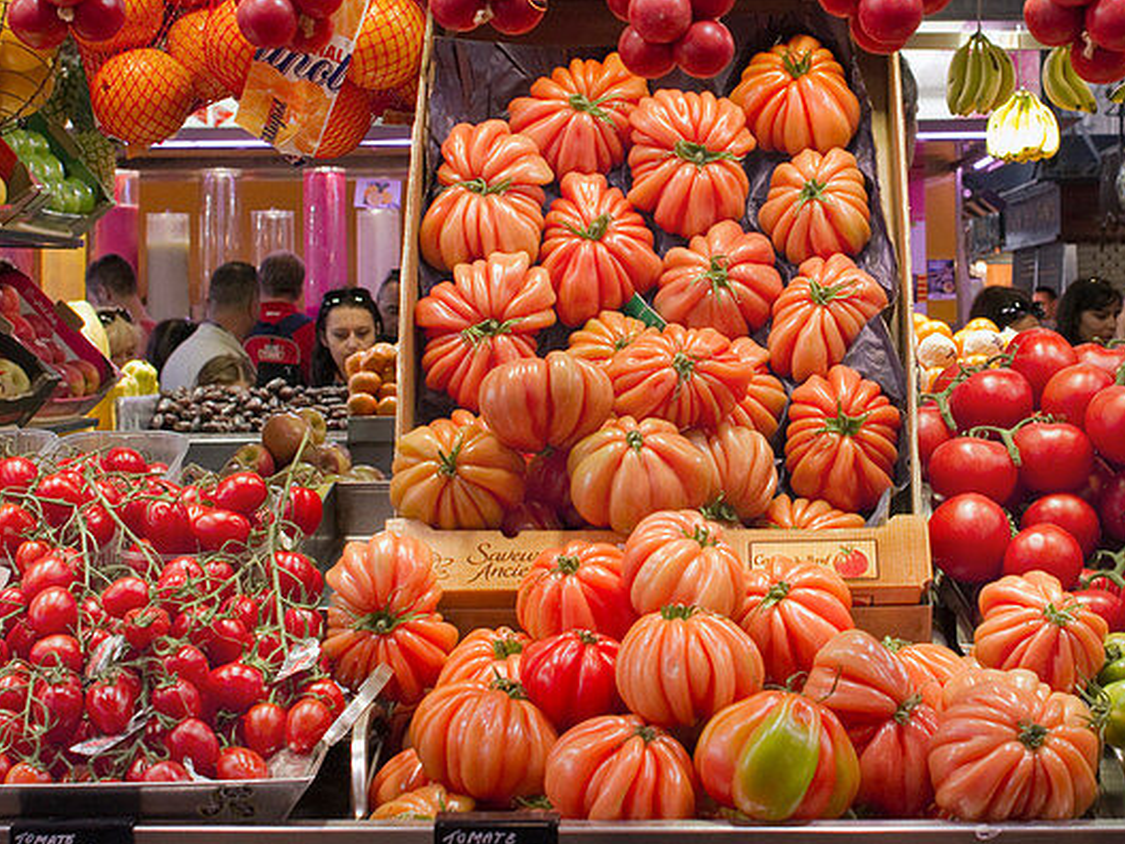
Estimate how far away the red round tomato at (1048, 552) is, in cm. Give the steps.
Edges: (1006, 549), (1083, 568)
Real span: about 12.9 cm
Span in pixels = sqrt((1083 - 1006)^2 + (568 - 549)^2) = 79 px
Focal length: about 1550 px
Distance from the camera = focal length * real span / span in pixels = 1550 * 12.9 / 79 = 253.1 cm
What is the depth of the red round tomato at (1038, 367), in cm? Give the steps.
Edges: (1019, 374), (1060, 333)
Real span: about 10.9 cm
Span in pixels = sqrt((1060 - 1019)^2 + (374 - 333)^2) = 58 px
Distance from the camera = focal length * real span / span in pixels = 1550 * 10.9 / 58 = 291.3 cm
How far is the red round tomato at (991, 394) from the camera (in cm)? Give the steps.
Edges: (948, 398), (1034, 398)
Real span: about 15.8 cm
Span in pixels = 1034 - 948 = 86 px
Distance from the camera = focal length * real span / span in pixels = 1550 * 15.8 / 86 = 284.8 cm
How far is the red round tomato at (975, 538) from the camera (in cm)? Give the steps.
Edges: (970, 492), (970, 583)
Real span: about 15.0 cm
Span in pixels = 583 - 492 = 91 px
Distance from the camera = focal length * real span / span in pixels = 1550 * 15.0 / 91 = 255.5 cm
